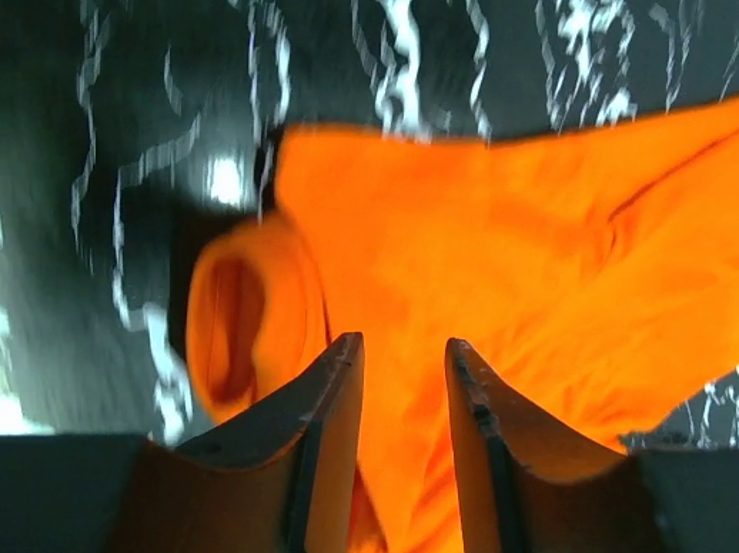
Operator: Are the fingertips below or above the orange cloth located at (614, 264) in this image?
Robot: below
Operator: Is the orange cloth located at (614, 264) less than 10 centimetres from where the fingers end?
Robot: no
